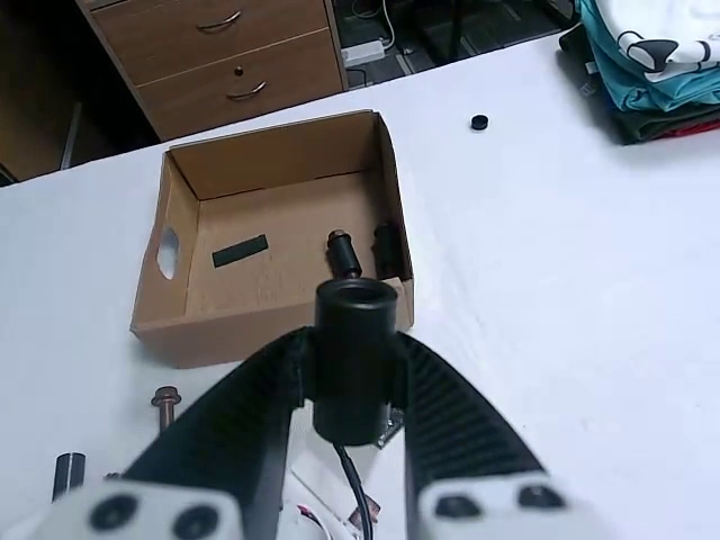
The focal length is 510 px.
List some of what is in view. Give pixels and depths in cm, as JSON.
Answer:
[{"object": "black sleeve", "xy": [354, 312], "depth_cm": 12.0}]

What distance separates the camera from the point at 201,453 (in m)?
0.087

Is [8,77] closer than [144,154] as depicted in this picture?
No

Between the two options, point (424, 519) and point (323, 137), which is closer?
point (424, 519)

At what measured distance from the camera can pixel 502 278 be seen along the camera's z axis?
406mm

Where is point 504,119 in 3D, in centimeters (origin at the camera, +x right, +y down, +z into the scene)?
(13.9, -15.6, 52.5)

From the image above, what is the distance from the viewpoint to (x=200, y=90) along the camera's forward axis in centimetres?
149.3

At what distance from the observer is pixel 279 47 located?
146.1 cm

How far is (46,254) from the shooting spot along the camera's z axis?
1.637 ft

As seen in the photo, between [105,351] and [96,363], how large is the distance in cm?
1.2

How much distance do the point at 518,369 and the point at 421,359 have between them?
25.6cm

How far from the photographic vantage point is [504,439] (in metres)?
0.094

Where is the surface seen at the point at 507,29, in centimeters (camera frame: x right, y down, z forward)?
(66.2, -115.5, 244.4)

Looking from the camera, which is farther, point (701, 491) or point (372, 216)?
point (372, 216)

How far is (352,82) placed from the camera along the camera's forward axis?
233.2 centimetres

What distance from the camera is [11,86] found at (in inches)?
51.30

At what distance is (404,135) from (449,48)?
2061 mm

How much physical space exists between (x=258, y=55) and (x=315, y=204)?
115.9 centimetres
